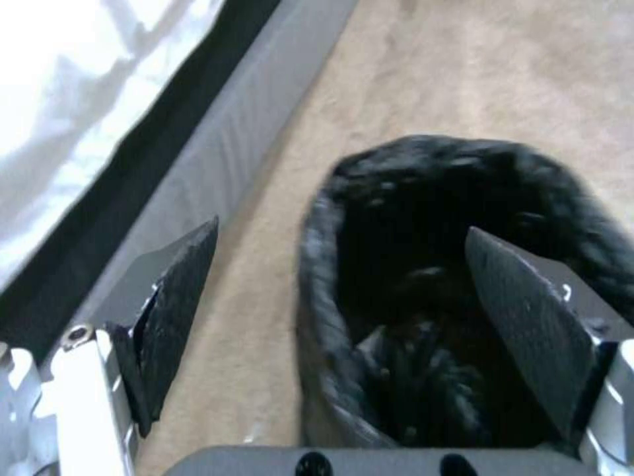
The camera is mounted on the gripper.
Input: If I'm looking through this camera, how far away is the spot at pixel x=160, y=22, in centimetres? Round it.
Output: 30 centimetres
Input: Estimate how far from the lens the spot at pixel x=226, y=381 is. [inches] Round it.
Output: 19 inches
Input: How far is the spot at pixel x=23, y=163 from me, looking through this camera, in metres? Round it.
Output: 0.22 metres
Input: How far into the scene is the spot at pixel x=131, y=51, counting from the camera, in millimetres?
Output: 287 millimetres
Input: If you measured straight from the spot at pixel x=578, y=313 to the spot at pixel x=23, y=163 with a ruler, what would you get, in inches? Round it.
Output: 12 inches
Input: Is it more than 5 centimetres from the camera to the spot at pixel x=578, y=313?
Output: Yes
